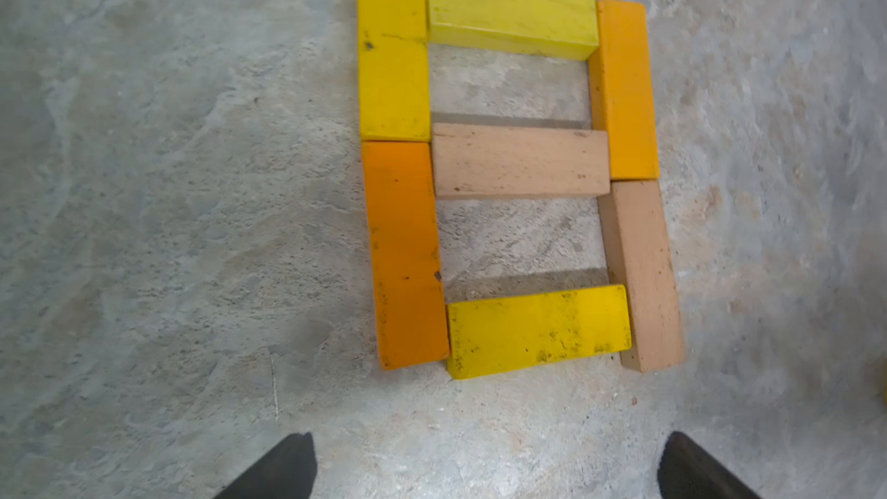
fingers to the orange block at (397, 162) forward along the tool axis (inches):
3.5
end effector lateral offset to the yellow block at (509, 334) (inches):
0.4 to the right
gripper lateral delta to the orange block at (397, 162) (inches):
1.5 to the left
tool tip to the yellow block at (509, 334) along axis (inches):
2.4
